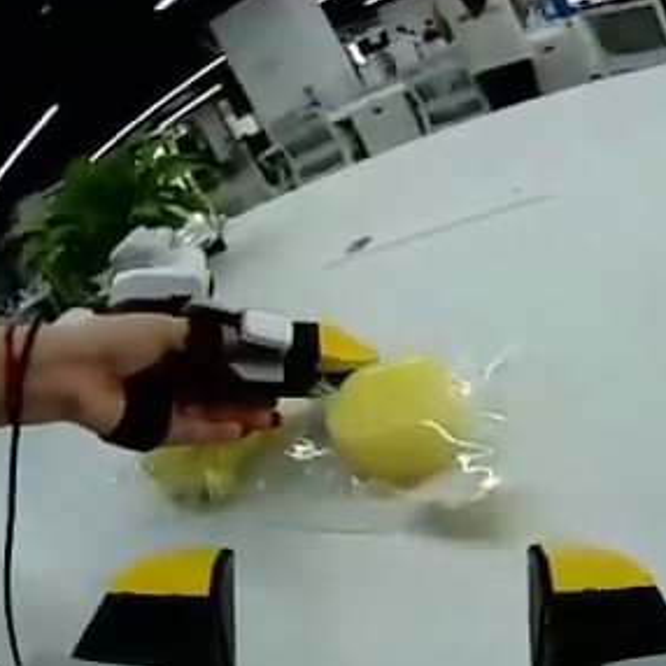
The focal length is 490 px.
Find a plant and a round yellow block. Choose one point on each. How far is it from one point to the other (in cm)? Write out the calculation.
Plant: at (140, 182), depth ~ 75.2 cm
Round yellow block: at (401, 415), depth ~ 25.6 cm
Gap in the image plane ~ 52.5 cm
Depth gap = 75.2 - 25.6 = 49.6 cm
Straight-line distance = sqrt(gap in the image plane**2 + depth gap**2) = sqrt(52.5**2 + 49.6**2) = 72.2 cm
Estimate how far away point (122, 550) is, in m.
0.32
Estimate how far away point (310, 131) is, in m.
3.29
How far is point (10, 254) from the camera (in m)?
4.80
